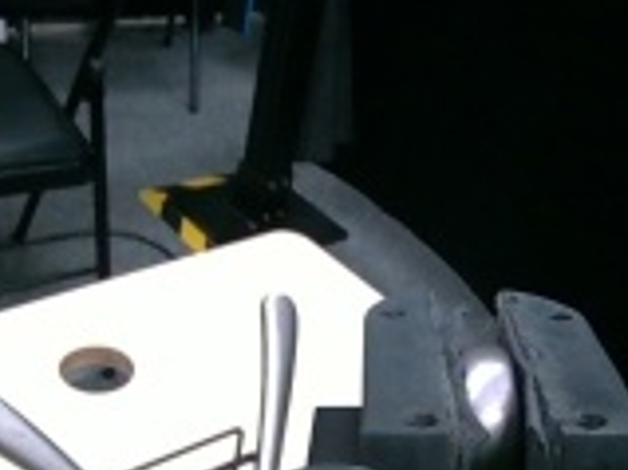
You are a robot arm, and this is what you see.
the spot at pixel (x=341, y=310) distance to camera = 2 ft
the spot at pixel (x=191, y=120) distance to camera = 8 ft
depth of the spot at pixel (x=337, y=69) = 6 ft
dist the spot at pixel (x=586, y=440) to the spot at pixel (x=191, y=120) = 8 ft
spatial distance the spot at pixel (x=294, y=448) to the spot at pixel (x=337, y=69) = 4 ft
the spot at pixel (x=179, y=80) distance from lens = 8 ft
